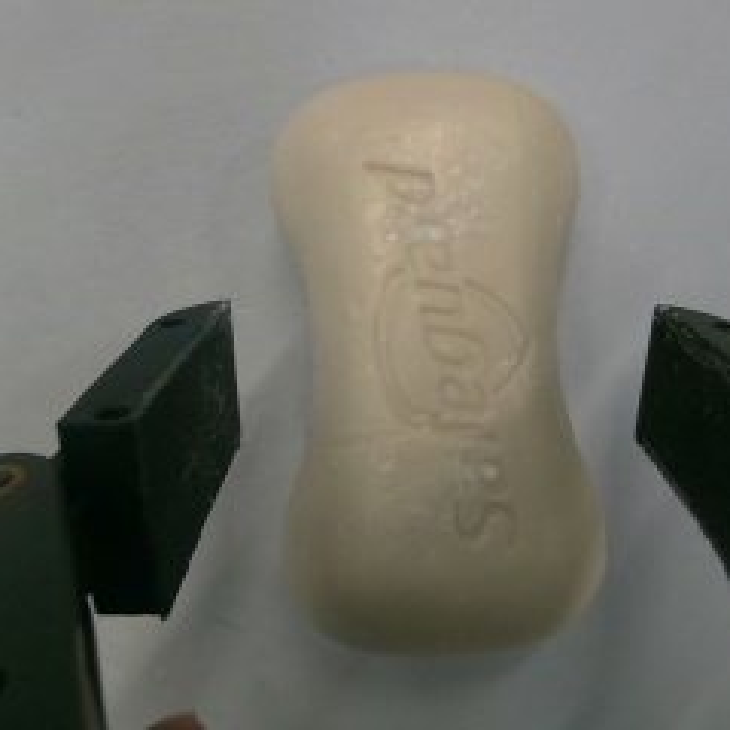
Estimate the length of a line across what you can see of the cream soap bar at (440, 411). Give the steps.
Real size ~ 9.0 cm
Edge pixels: (429, 74), (449, 652)
Size in the image = sqrt((449 - 429)**2 + (652 - 74)**2) = 578 px
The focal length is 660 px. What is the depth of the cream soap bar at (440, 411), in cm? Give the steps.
Depth = focal length * real size / size in the image = 660 * 9.0 / 578 = 10.3 cm
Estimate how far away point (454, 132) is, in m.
0.100
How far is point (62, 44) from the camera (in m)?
0.131
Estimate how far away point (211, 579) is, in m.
0.123
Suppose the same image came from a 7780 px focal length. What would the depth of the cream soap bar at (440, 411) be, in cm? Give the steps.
Depth = focal length * real size / size in the image = 7780 * 9.0 / 578 = 121.1 cm
